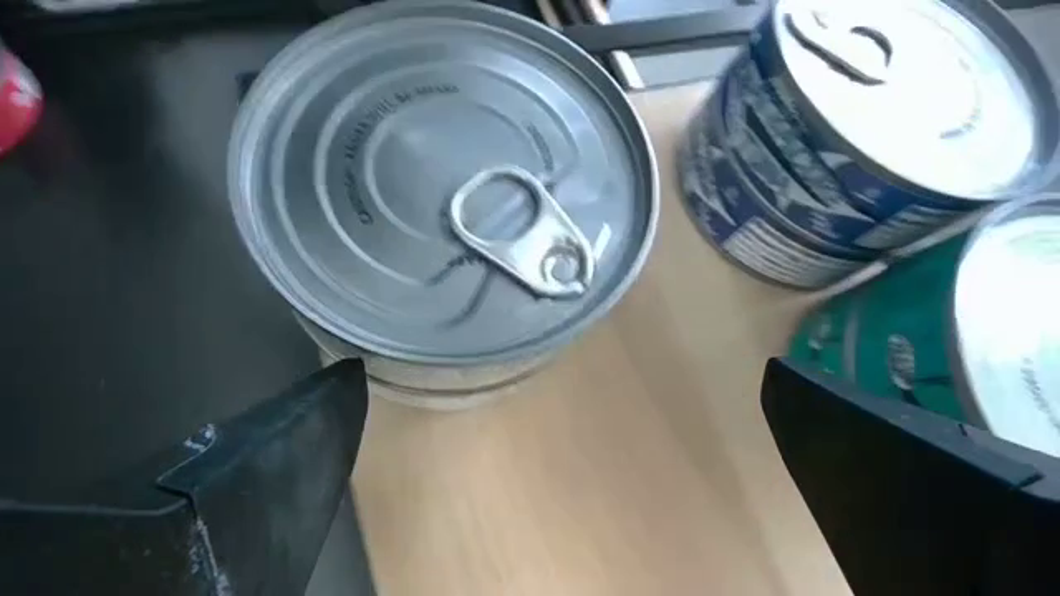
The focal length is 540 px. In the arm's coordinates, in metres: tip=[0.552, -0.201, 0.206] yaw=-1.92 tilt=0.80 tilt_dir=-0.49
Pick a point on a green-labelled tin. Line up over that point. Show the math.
Green-labelled tin: pixel (978, 331)
Going straight down, the gripper lands at: (539, 434)
Offset right in the image ≈ 0.089 m
Offset up in the image ≈ 0.014 m
Image right, in the arm's axes = (cos(yaw), sin(yaw)) = (cos(-1.92), sin(-1.92)) = (-0.342, -0.940)
Image up, in the arm's axes = (-sin(yaw), cos(yaw)) = (0.940, -0.342)
Move = offset right × image right + offset up × image up = 0.089 × (-0.342, -0.940) + 0.014 × (0.940, -0.342) = (-0.017, -0.088) m
Target = tip + move = (0.552, -0.201) + (-0.017, -0.088) = (0.535, -0.289) m
Distance to move = √((-0.017)² + (-0.088)²) = 0.090 m
Already lined up (within 0.02 m)? 0.090 ≥ 0.02, so no
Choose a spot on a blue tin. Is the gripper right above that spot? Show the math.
Blue tin: pixel (862, 134)
Going straight down, the gripper lands at: (539, 434)
Offset right in the image ≈ 0.071 m
Offset up in the image ≈ 0.063 m
Image right, in the arm's axes = (cos(yaw), sin(yaw)) = (cos(-1.92), sin(-1.92)) = (-0.342, -0.940)
Image up, in the arm's axes = (-sin(yaw), cos(yaw)) = (0.940, -0.342)
Move = offset right × image right + offset up × image up = 0.071 × (-0.342, -0.940) + 0.063 × (0.940, -0.342) = (0.035, -0.088) m
Target = tip + move = (0.552, -0.201) + (0.035, -0.088) = (0.587, -0.289) m
Distance to move = √(0.035² + (-0.088)²) = 0.095 m
Lined up (within 0.02 m)? 0.095 ≥ 0.02, so no
